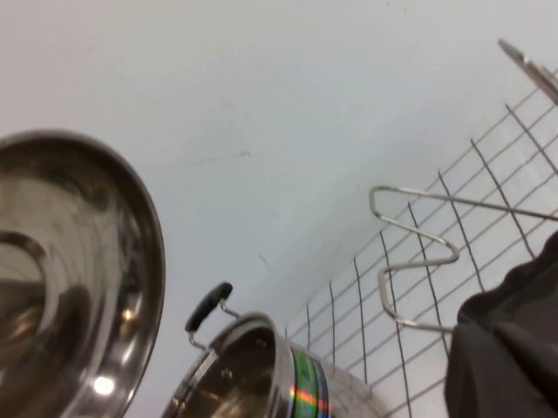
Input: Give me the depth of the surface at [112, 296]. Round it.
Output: 34 cm
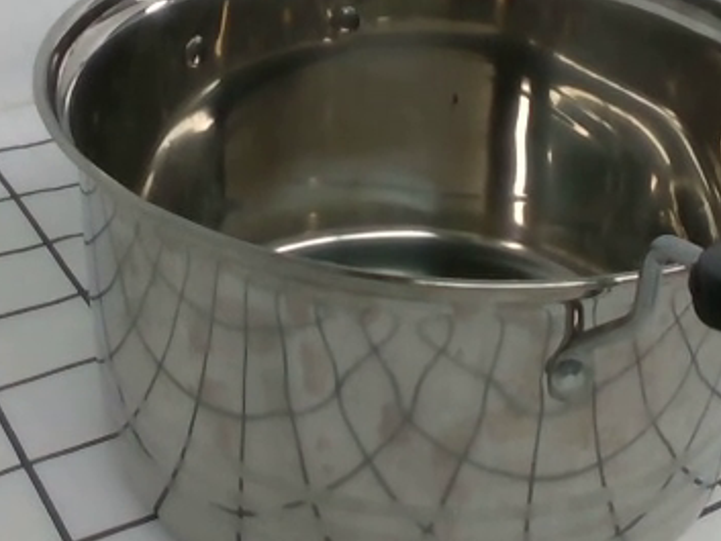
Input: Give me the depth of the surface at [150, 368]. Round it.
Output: 34 cm
